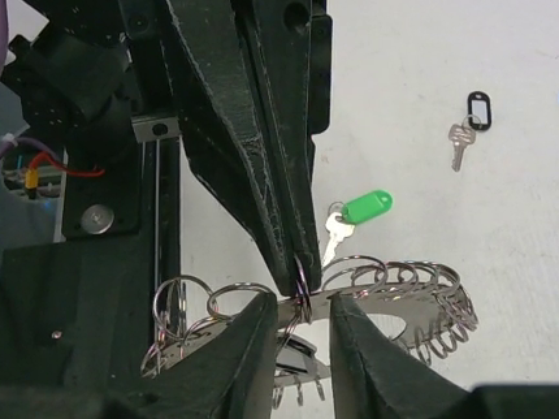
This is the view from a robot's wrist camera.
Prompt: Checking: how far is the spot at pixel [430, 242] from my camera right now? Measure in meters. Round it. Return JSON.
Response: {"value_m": 0.44}

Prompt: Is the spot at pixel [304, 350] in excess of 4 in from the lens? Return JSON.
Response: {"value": true}

